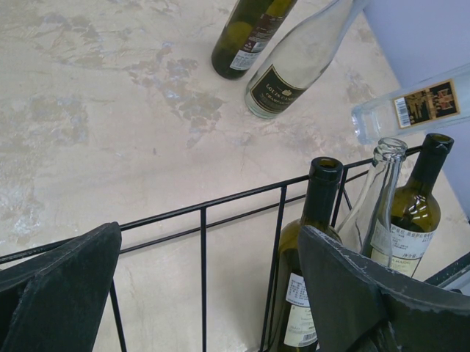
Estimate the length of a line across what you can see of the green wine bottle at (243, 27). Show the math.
True size ≈ 7.0 cm
Endpoints: (229, 18), (267, 43)
Size in pixels = √((267 − 229)² + (43 − 18)²) = 45 px
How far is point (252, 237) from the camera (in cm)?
50.4
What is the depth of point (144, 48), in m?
0.54
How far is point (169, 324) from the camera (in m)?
0.42
